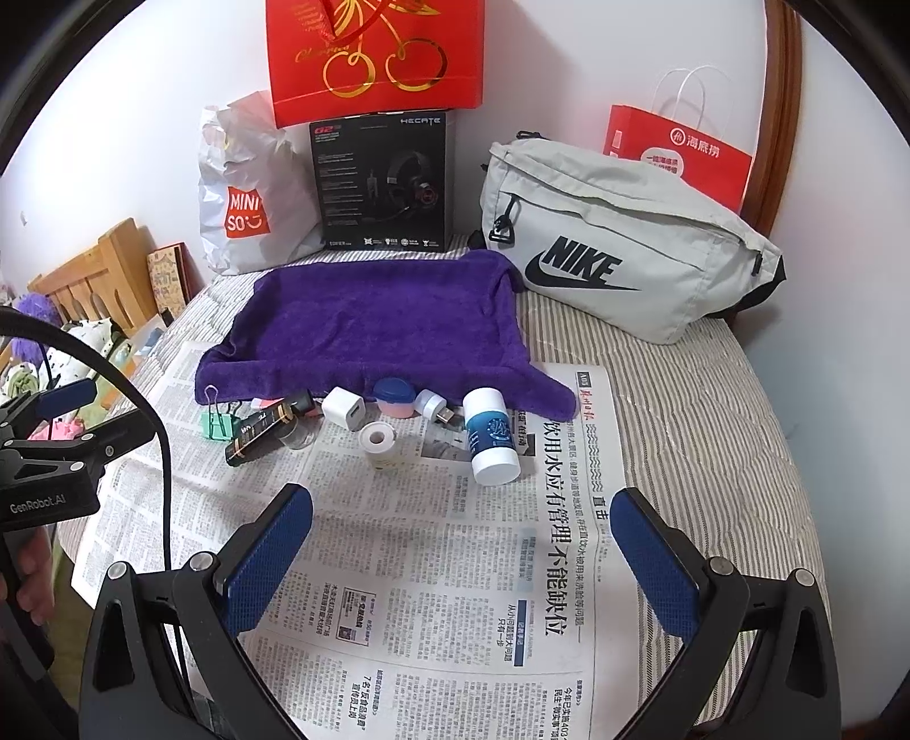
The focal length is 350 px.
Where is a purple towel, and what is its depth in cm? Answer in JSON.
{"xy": [437, 325], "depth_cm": 40.0}
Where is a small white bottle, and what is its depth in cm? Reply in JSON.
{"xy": [494, 458], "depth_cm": 25.1}
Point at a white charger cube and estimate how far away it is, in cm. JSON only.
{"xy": [342, 407], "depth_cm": 29.1}
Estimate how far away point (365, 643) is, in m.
0.182
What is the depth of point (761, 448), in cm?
28.9
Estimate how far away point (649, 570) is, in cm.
7.7
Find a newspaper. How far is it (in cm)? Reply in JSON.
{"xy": [437, 605], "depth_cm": 20.4}
